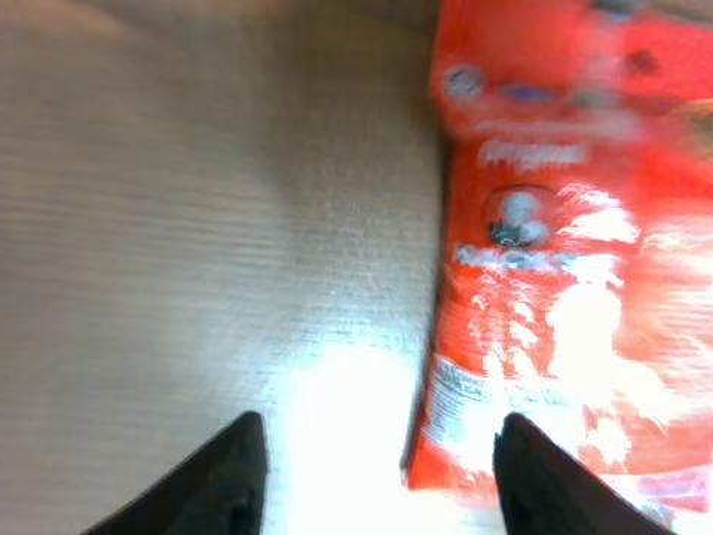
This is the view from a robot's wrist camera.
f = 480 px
From the viewpoint of this photo, the spot at pixel 311,39 is 13.1 cm away.
The spot at pixel 655,486 has a depth from the camera of 16.2 cm.
In camera coordinates, the spot at pixel 588,76 has a depth of 13.3 cm.
Along the camera's viewing axis, the spot at pixel 6,501 is 17.1 cm out.
The spot at pixel 538,107 lies at roughly 13.3 cm from the camera.
The spot at pixel 538,107 and the spot at pixel 311,39 sit about 6.6 cm from each other.
